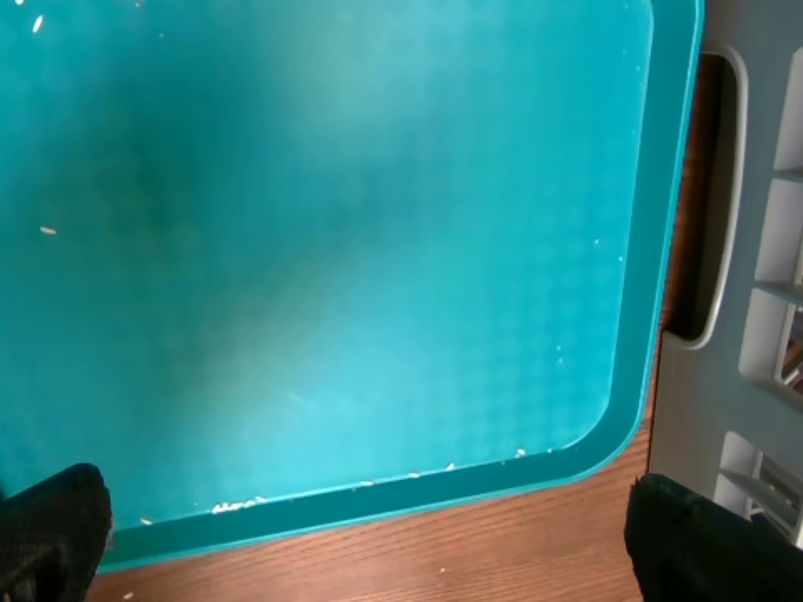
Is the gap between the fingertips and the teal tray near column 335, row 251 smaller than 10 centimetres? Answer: no
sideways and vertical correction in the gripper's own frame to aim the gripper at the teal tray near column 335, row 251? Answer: left: 1.7 centimetres and down: 2.3 centimetres
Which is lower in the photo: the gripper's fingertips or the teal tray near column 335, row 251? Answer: the gripper's fingertips
